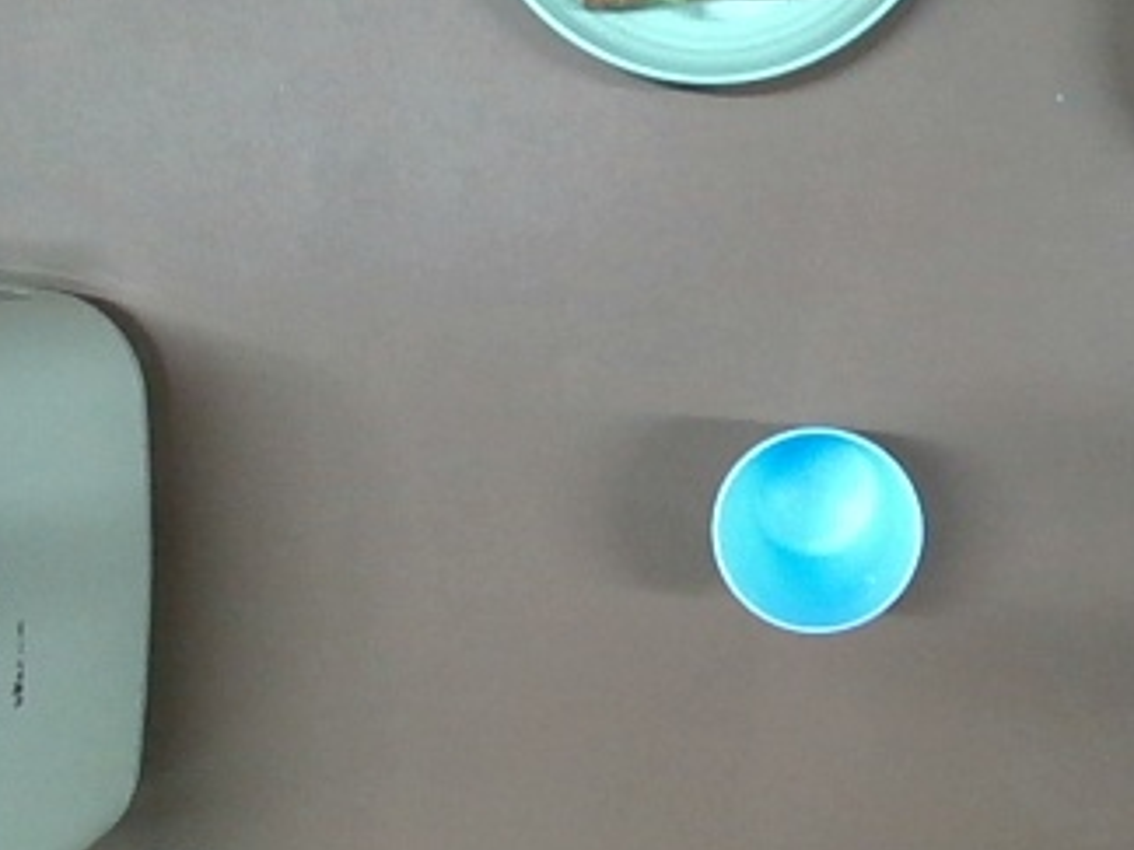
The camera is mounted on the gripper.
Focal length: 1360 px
Camera distance of the sky-blue cup near (817, 512)? Report lengths in inches. Roughly is fine. Just the number.
23
How much jaw opening does the sky-blue cup near (817, 512) require? Report lengths in inches. Roughly is fine. Just the number.
3
